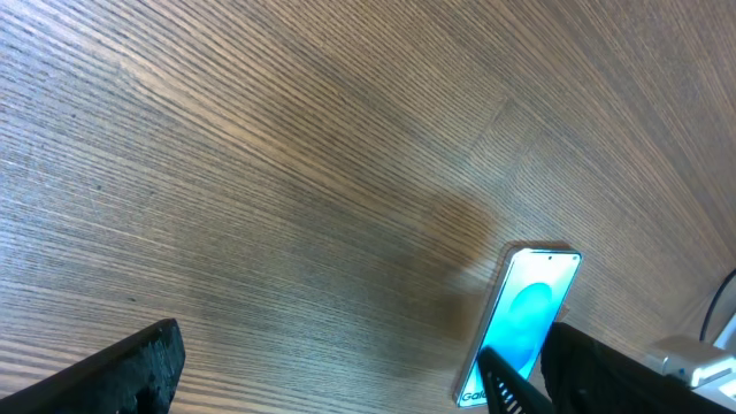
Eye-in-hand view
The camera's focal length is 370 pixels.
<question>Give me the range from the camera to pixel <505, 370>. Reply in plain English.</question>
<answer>About 24.2 centimeters from the camera.</answer>
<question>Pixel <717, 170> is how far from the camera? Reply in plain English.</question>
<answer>33.0 centimeters from the camera.</answer>
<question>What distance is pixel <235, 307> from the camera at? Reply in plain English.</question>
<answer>I'd estimate 19.8 centimeters.</answer>
